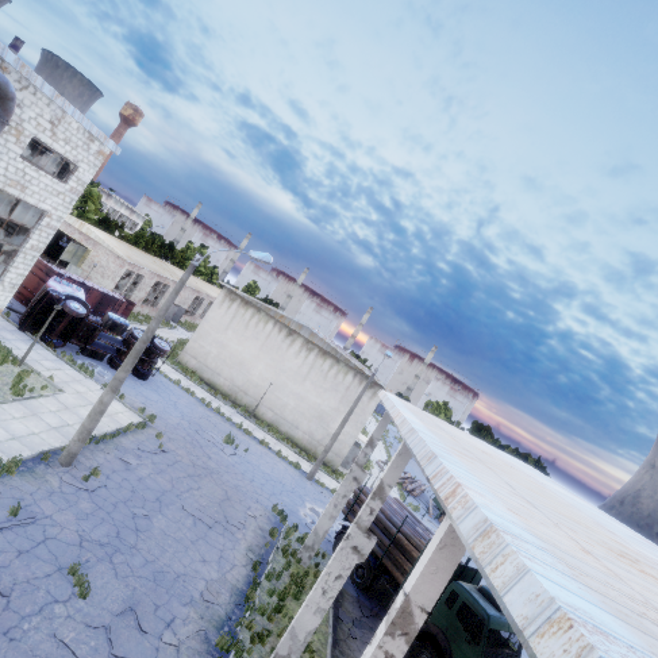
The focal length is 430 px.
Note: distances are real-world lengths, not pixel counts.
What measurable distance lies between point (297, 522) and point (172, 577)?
1015cm

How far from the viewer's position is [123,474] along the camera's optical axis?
56.4 feet

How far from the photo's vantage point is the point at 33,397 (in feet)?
59.4

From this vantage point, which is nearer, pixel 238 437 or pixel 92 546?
pixel 92 546

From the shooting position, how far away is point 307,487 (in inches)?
1140

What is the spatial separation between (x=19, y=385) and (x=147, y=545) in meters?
9.65

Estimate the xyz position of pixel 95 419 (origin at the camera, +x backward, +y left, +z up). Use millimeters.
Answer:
(-15381, 8430, -3224)

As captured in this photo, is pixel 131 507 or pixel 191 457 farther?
pixel 191 457

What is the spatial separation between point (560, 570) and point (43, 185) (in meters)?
21.9

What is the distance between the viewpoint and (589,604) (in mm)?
3209

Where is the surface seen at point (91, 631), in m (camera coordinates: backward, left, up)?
(-10.52, 5.70, -7.18)

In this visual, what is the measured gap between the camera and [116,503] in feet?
50.5

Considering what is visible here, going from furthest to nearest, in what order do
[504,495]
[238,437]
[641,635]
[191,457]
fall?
[238,437], [191,457], [504,495], [641,635]

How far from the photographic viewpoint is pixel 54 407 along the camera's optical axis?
1857 centimetres

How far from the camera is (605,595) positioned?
3723 mm

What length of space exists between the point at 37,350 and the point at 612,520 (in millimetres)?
25781

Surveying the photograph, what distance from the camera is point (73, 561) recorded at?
1200cm

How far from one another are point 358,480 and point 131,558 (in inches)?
375

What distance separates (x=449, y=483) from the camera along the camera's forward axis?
566cm

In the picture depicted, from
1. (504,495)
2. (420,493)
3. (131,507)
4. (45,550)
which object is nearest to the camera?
(504,495)

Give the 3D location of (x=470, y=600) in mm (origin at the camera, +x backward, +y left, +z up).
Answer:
(-16945, -5195, -9997)

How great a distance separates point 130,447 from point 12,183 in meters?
12.2
